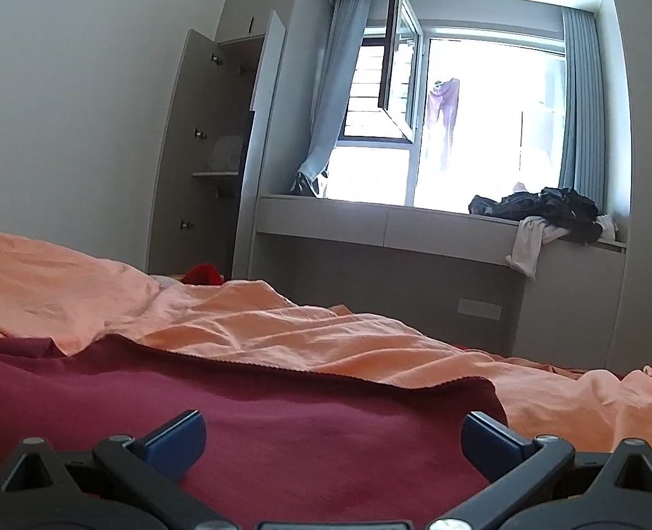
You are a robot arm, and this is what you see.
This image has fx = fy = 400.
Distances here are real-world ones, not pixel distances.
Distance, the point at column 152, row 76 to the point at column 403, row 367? approx. 2097 mm
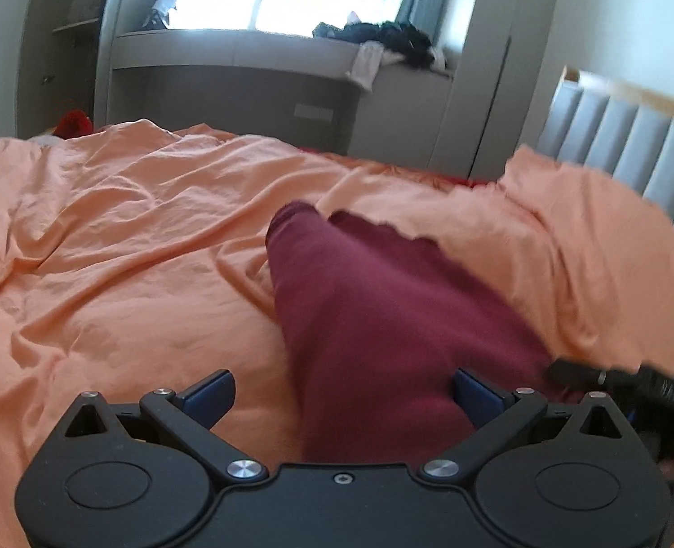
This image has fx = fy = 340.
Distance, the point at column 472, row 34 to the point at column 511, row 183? approx. 1367 mm
